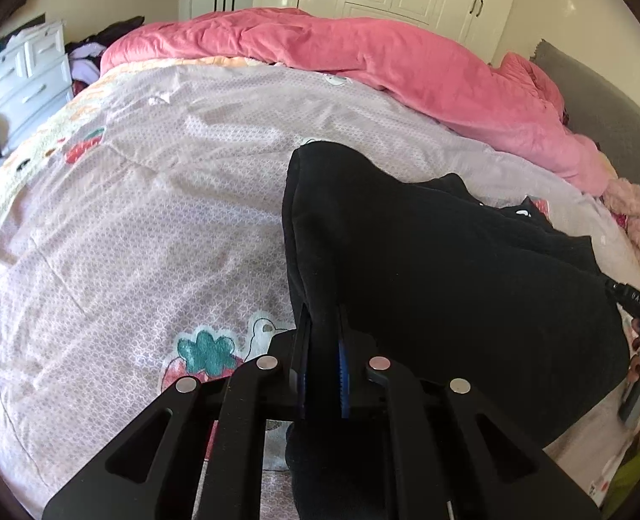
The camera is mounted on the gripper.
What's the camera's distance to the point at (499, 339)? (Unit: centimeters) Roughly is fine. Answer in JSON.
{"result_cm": 13}
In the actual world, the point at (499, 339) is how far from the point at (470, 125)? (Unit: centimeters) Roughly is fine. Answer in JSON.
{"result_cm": 33}
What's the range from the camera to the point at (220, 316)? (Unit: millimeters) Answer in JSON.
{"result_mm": 135}
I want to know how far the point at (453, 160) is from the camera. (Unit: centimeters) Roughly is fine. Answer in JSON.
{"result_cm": 27}
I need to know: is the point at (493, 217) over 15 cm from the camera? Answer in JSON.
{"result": true}
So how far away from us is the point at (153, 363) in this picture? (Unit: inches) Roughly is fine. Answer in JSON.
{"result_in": 4}
